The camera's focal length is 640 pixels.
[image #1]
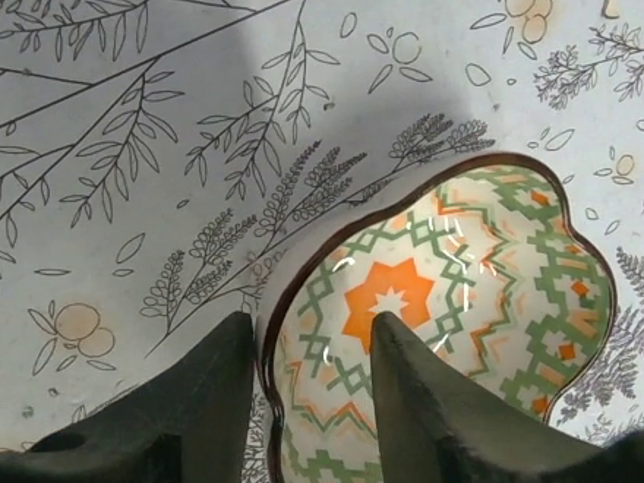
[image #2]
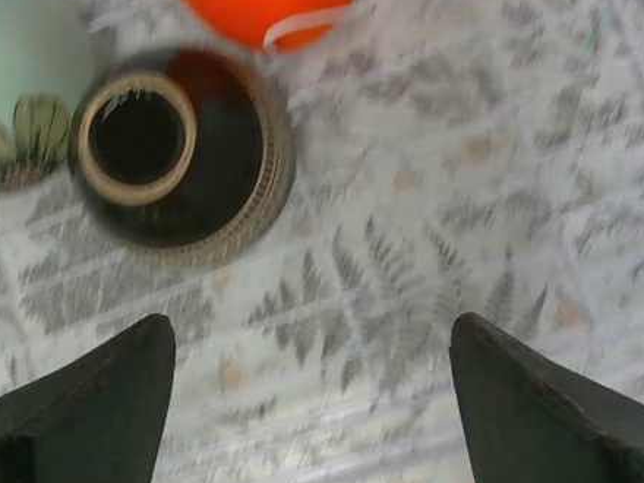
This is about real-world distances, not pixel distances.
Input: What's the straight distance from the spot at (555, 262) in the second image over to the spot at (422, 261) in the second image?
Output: The real-world distance between the spot at (555, 262) in the second image and the spot at (422, 261) in the second image is approximately 66mm.
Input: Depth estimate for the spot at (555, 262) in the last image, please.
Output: Measured from the camera, the spot at (555, 262) in the last image is 320mm away.
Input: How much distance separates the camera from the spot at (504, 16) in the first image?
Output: Looking through the camera, the spot at (504, 16) in the first image is about 172mm away.
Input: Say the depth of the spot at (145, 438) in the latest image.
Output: The spot at (145, 438) in the latest image sits 127mm from the camera.
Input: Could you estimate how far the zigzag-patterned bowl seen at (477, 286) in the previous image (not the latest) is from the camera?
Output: The distance from the camera to the zigzag-patterned bowl seen at (477, 286) in the previous image (not the latest) is 186mm.
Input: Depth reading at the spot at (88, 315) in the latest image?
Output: The camera's distance to the spot at (88, 315) in the latest image comes out to 360mm.
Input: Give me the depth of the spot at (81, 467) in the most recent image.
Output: The estimated depth of the spot at (81, 467) in the most recent image from the camera is 93mm.
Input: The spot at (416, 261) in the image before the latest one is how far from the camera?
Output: Along the camera's viewing axis, the spot at (416, 261) in the image before the latest one is 178mm out.
